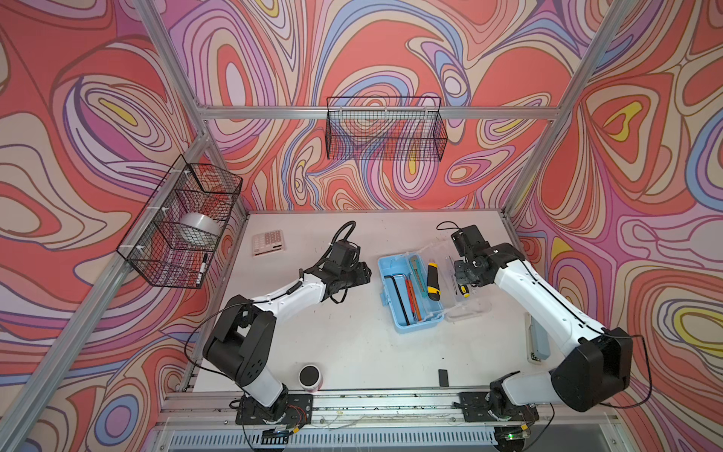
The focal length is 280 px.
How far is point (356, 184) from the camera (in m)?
1.182
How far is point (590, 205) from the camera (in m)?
0.814
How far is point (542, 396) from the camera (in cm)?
53.8
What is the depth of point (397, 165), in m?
1.115
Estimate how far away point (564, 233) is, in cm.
92.3
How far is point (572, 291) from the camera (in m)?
0.889
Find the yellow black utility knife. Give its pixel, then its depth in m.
(433, 293), 0.881 m
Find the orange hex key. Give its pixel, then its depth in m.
(417, 307), 0.934 m
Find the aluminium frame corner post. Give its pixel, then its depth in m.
(534, 169), 1.089 m
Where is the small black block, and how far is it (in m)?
(443, 379), 0.795 m
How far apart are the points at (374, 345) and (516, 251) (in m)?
0.509
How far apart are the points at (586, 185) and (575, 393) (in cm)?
65.9
